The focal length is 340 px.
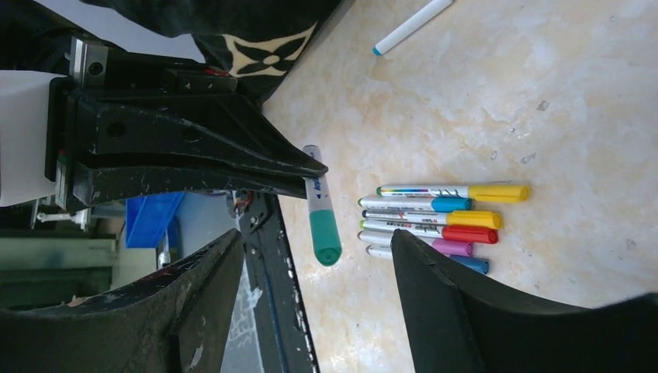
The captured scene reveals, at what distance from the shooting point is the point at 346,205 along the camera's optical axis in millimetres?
388

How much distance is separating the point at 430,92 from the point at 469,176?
9.1 centimetres

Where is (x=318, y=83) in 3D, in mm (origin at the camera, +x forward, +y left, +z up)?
(460, 15, 144)

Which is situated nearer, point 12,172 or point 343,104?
point 12,172

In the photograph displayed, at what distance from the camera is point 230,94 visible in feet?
0.68

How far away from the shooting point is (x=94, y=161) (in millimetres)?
148

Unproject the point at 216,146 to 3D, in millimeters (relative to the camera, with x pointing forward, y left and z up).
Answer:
(171, 58, 22)

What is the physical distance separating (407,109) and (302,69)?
223 mm

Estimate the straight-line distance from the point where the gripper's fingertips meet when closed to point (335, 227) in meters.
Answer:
0.01

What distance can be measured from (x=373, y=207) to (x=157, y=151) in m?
0.23

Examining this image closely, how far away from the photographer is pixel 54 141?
0.15 meters

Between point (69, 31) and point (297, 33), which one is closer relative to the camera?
point (69, 31)

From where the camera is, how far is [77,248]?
16.295 ft

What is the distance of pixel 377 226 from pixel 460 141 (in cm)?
11.2

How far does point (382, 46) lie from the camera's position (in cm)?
35.4

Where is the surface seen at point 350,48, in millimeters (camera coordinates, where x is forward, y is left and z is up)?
(413, -26, 173)

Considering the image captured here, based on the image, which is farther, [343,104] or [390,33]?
[343,104]

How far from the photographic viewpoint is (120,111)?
138 millimetres

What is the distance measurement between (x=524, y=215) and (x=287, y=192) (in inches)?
6.71

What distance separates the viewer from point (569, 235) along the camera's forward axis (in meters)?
0.22

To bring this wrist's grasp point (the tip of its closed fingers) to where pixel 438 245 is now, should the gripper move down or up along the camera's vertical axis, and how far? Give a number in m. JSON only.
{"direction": "down", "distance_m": 0.027}

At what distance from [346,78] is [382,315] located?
27.5 centimetres

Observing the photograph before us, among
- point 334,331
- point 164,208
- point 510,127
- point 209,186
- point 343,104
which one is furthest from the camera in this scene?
point 164,208

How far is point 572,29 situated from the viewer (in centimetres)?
22.7

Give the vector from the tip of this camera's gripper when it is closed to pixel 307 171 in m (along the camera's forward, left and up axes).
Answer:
(0.047, 0.009, 0.031)

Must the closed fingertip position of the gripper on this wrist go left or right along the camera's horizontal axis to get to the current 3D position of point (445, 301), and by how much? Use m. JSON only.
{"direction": "right", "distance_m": 0.033}

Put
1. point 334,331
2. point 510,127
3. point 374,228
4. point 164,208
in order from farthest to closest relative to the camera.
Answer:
point 164,208, point 334,331, point 374,228, point 510,127
